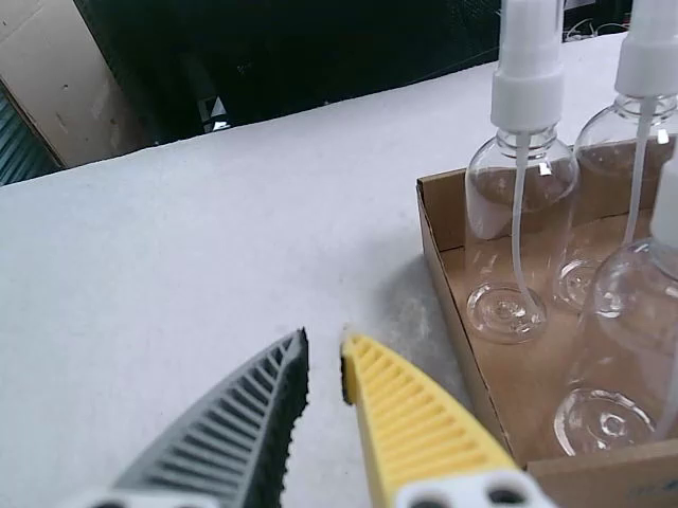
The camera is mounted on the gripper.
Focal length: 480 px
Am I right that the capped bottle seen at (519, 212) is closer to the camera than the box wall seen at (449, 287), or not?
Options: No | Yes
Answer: Yes
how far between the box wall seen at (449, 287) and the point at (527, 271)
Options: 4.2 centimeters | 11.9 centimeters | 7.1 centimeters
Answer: 4.2 centimeters
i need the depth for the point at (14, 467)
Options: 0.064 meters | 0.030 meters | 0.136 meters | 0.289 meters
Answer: 0.289 meters
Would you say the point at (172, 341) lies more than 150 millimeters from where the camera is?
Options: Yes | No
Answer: Yes
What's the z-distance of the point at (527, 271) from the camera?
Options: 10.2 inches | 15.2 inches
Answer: 10.2 inches
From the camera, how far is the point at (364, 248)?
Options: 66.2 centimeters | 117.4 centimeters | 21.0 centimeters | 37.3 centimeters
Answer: 37.3 centimeters
